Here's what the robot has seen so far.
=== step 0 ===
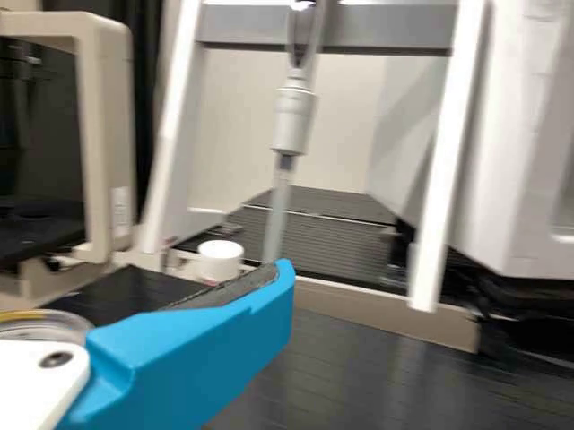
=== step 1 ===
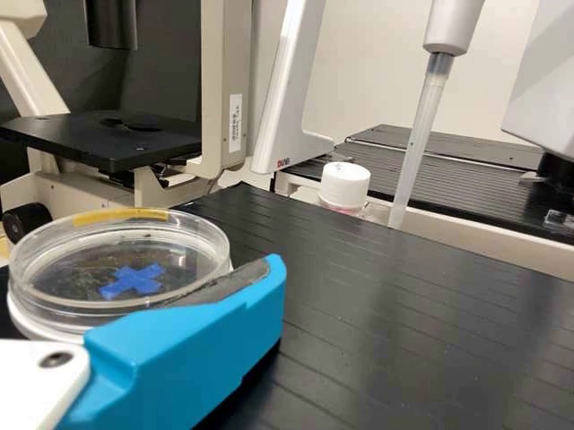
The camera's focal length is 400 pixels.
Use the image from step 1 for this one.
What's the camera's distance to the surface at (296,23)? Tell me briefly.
Maybe 34.2 cm.
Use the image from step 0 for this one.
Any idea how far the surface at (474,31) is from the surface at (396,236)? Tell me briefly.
28.9 cm or so.
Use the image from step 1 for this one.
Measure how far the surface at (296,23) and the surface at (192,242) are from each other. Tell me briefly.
Somewhere around 23.1 cm.
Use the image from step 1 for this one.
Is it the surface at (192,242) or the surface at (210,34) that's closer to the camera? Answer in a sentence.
The surface at (192,242) sits closer.
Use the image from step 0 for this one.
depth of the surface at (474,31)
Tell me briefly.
31.5 cm, roughly.
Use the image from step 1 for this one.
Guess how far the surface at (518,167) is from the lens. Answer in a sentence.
It's about 52.6 cm away.
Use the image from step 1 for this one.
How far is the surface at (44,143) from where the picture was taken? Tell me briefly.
35.0 cm or so.
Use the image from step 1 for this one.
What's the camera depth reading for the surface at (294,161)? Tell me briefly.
Roughly 40.5 cm.
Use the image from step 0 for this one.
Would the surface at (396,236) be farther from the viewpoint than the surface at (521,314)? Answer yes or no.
yes
